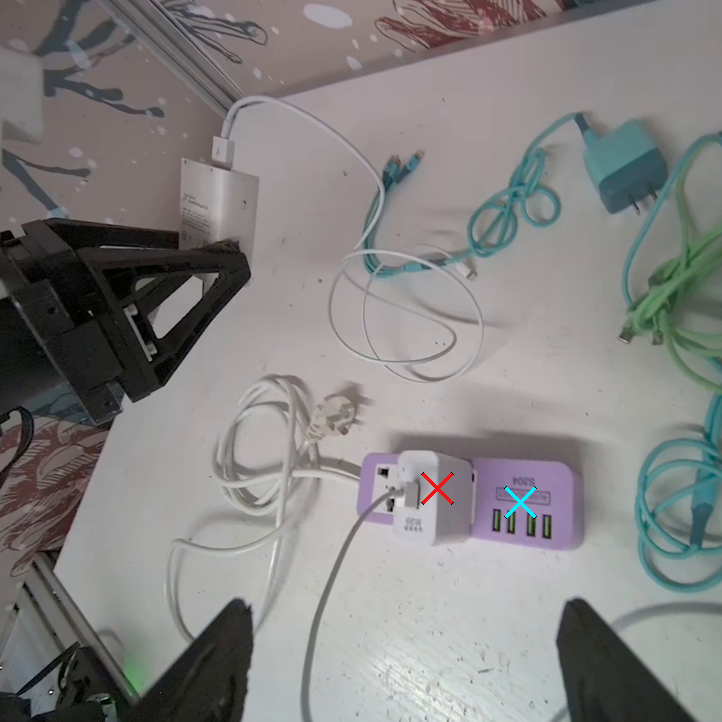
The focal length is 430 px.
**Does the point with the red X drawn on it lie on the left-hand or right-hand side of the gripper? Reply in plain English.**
Right!

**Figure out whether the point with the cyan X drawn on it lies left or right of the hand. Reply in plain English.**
Easy: right.

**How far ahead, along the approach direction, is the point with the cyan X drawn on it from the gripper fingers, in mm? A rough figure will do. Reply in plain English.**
That'd be 143 mm.

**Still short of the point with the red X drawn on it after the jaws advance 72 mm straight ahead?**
yep

